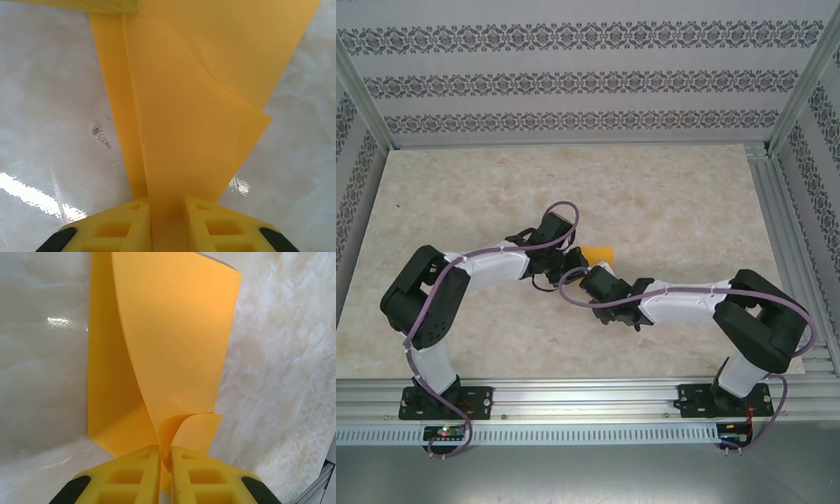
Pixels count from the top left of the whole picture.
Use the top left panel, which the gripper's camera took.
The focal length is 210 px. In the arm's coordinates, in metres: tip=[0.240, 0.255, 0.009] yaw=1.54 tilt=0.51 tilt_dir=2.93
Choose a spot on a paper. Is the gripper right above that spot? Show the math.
Paper: pixel (189, 105)
Where the gripper would land: (169, 206)
Offset right in the image ≈ 0.009 m
Offset up in the image ≈ 0.046 m
Image right, in the arm's axes = (cos(yaw), sin(yaw)) = (cos(1.54), sin(1.54)) = (0.031, 1.000)
Image up, in the arm's axes = (-sin(yaw), cos(yaw)) = (-1.000, 0.031)
Move = offset right × image right + offset up × image up = 0.009 × (0.031, 1.000) + 0.046 × (-1.000, 0.031) = (-0.046, 0.010) m
Goal = tip + move = (0.240, 0.255) + (-0.046, 0.010) = (0.194, 0.265) m
Distance to move = √((-0.046)² + 0.010²) = 0.047 m
Lined up (within 0.02 m)? 0.047 ≥ 0.02, so no
